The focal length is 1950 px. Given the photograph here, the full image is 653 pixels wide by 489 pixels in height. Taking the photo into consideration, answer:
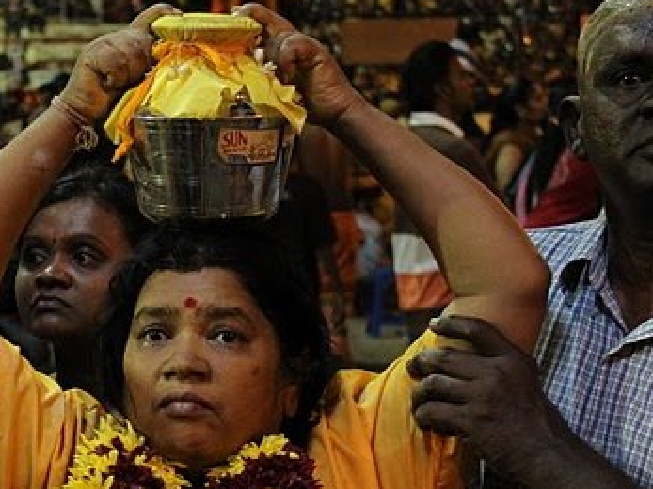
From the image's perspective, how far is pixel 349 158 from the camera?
983 cm

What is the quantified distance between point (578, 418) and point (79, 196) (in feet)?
4.46

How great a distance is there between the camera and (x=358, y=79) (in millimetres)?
22556

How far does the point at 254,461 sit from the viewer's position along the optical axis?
2596 mm

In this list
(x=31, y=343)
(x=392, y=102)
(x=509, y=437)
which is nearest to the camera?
(x=509, y=437)

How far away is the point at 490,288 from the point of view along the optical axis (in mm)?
2578

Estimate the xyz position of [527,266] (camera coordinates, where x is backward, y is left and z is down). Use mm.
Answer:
(-2592, -267, 29)

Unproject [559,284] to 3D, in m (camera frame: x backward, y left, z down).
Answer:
(-2.69, -0.32, 0.06)

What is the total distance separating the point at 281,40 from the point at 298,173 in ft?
16.1

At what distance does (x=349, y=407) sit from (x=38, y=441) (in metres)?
0.43

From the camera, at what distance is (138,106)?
2.57m

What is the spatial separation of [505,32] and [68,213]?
76.4ft

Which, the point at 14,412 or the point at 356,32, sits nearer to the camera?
the point at 14,412

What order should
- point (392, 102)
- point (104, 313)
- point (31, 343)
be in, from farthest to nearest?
1. point (392, 102)
2. point (31, 343)
3. point (104, 313)

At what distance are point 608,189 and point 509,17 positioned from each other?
24.6m

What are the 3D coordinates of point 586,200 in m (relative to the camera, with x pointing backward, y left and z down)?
(-6.32, -0.84, -0.14)

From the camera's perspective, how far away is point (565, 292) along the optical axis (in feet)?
8.79

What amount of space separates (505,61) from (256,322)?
23.4 m

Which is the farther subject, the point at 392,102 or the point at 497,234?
the point at 392,102

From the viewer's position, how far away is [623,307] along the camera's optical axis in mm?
2592

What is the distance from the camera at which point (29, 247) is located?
3.60 m

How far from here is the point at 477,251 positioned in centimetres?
260

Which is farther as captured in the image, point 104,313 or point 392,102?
point 392,102
